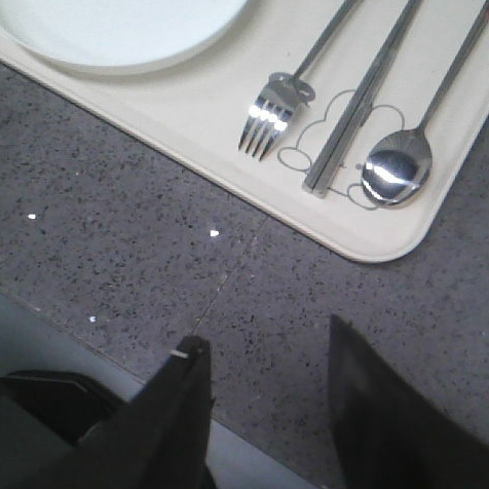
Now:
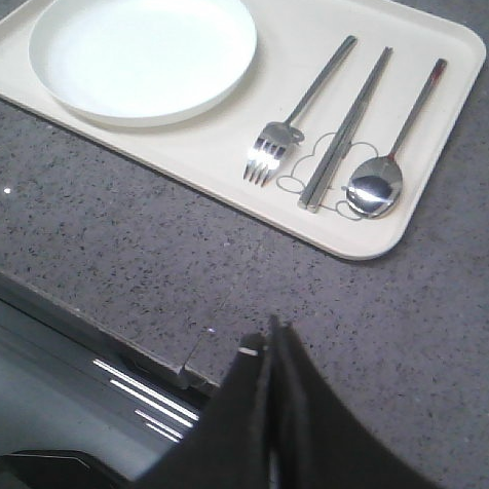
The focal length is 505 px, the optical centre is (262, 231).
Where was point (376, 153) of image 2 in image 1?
[402, 122]
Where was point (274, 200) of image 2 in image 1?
[274, 180]
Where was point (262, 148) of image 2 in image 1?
[263, 110]
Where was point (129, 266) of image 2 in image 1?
[99, 257]
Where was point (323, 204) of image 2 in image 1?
[332, 187]
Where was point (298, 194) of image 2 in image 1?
[303, 173]
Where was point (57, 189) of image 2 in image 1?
[13, 154]
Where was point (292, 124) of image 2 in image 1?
[301, 78]
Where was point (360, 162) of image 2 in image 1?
[381, 136]
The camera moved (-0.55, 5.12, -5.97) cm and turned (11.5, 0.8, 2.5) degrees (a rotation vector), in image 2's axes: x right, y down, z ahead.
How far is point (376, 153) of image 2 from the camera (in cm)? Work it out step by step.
Match in image 1: (402, 122)
Lens distortion: small
Without the rotation = (402, 122) rotated by (-11.5, -0.8, -2.5) degrees = (389, 220)
Shift in y = 220 - 153 = 67 px
Pixels from centre = 220 - 231 = -11 px
Depth = (focal length * move down - pixels from centre * move ahead) / shift = (505 * 5.12 - (-11) * (-5.97)) / 67 = (2585.6 - 65.67) / 67 = 2519.93 / 67 = 37.6 cm
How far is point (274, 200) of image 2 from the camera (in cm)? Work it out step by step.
Match in image 1: (274, 180)
Lens distortion: small
Without the rotation = (274, 180) rotated by (-11.5, -0.8, -2.5) degrees = (267, 281)
Shift in y = 281 - 200 = 81 px
Pixels from centre = 281 - 231 = 50 px
Depth = (focal length * move down - pixels from centre * move ahead) / shift = (505 * 5.12 - 50 * (-5.97)) / 81 = (2585.6 - (-298.5)) / 81 = 2884.1 / 81 = 35.6 cm
